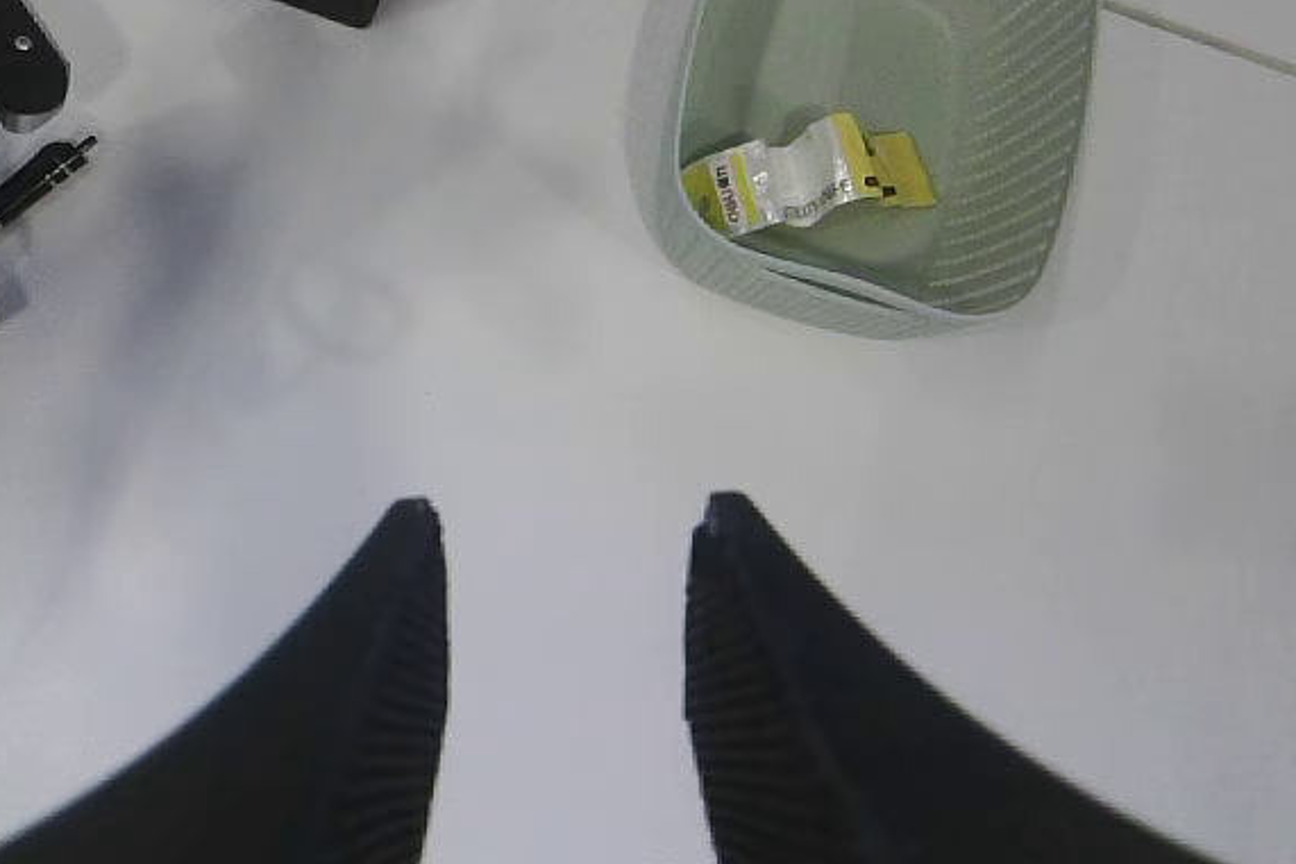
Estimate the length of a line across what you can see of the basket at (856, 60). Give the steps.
Real size ≈ 17.2 cm
Edge pixels: (695, 20), (1083, 117)
Size in the image = √((1083 − 695)² + (117 − 20)²) = 400 px
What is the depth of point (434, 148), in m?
0.50
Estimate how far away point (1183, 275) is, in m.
0.52
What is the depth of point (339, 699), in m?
0.08
